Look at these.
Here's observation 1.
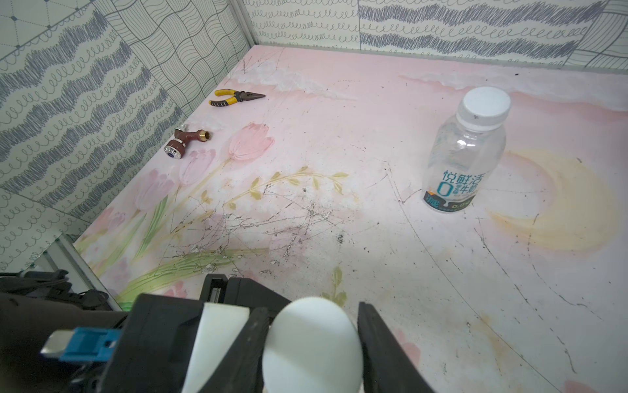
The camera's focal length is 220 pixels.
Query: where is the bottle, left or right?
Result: right
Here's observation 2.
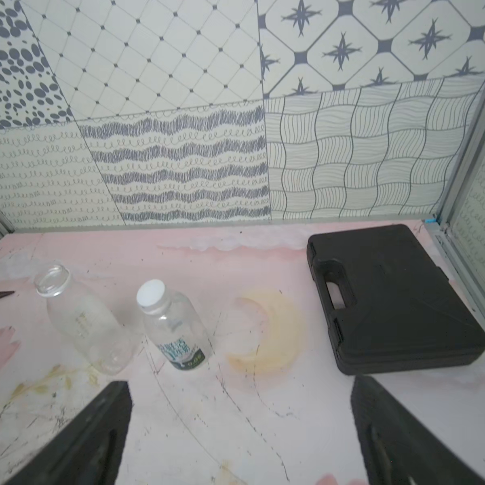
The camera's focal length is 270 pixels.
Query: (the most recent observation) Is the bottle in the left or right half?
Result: left
